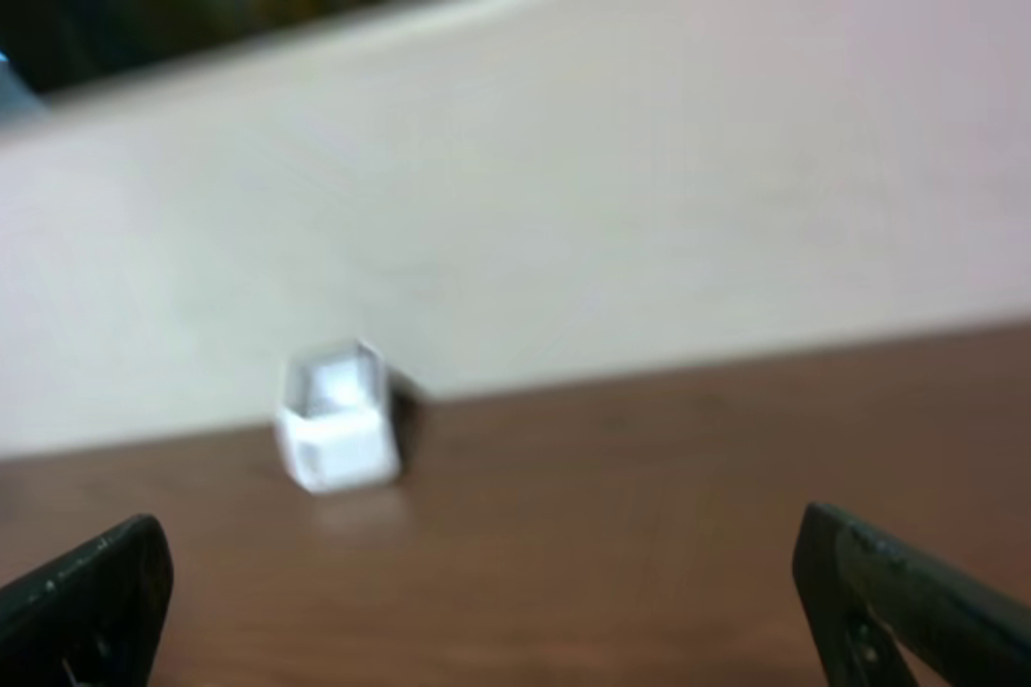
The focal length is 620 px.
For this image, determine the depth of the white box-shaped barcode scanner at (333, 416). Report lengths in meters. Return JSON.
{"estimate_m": 0.512}
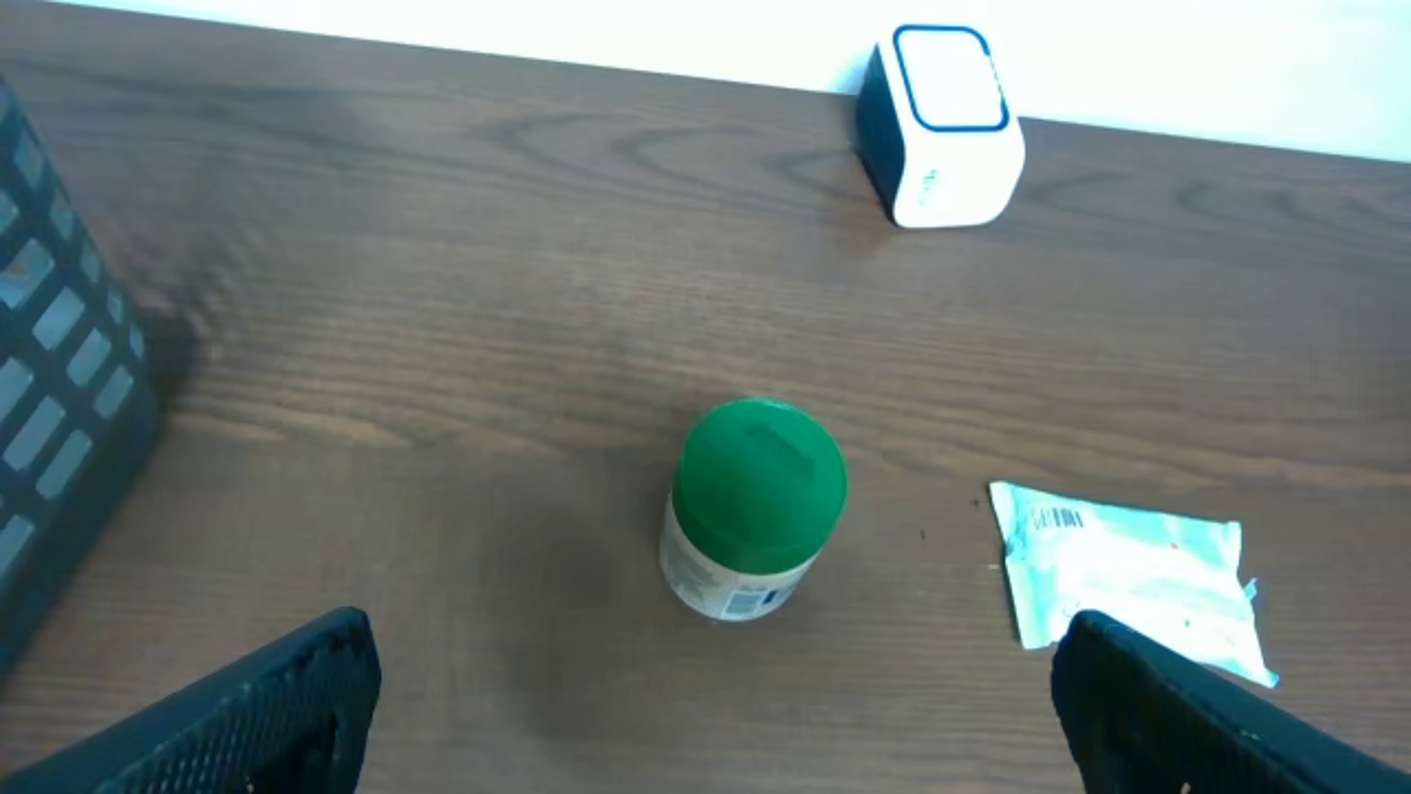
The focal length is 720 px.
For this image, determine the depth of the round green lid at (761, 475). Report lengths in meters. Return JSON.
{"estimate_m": 0.270}
